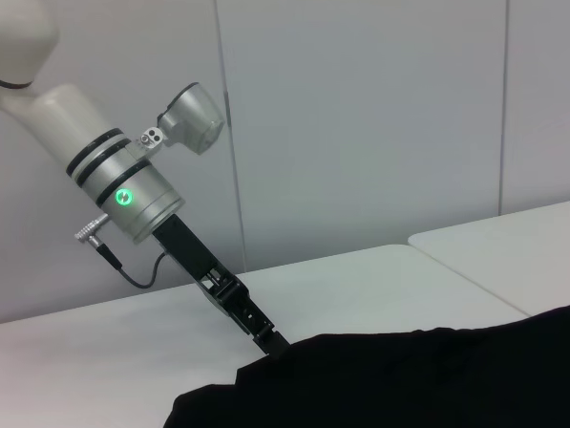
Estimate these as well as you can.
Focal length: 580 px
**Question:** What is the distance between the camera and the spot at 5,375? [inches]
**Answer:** 22.3 in or so.

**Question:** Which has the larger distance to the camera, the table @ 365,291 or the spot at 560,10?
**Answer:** The spot at 560,10 is more distant.

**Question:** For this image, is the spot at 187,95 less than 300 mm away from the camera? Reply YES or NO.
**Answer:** NO

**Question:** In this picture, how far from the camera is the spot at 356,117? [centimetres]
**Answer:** It's about 79.3 cm away.

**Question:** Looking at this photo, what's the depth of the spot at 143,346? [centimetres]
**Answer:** That's 59.9 cm.

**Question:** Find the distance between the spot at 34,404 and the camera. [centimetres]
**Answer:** Looks like 51.6 cm.

